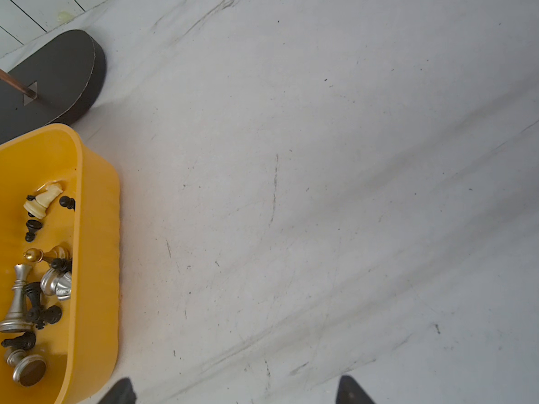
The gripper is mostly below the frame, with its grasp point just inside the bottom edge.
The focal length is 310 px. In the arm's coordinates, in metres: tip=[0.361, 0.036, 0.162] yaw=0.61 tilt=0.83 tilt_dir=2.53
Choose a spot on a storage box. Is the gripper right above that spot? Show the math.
Storage box: pixel (96, 278)
Where the gripper would land: (305, 355)
Offset right in the image ≈ -0.167 m
Offset up in the image ≈ 0.053 m
Image right, in the arm's axes = (cos(yaw), sin(yaw)) = (cos(0.61), sin(0.61)) = (0.820, 0.573)
Image up, in the arm's axes = (-sin(yaw), cos(yaw)) = (-0.573, 0.820)
Move = offset right × image right + offset up × image up = -0.167 × (0.820, 0.573) + 0.053 × (-0.573, 0.820) = (-0.167, -0.052) m
New position = tip + move = (0.361, 0.036) + (-0.167, -0.052) = (0.194, -0.016) m
Distance to move = √((-0.167)² + (-0.052)²) = 0.175 m
Lined up (within 0.02 m)? 0.175 ≥ 0.02, so no
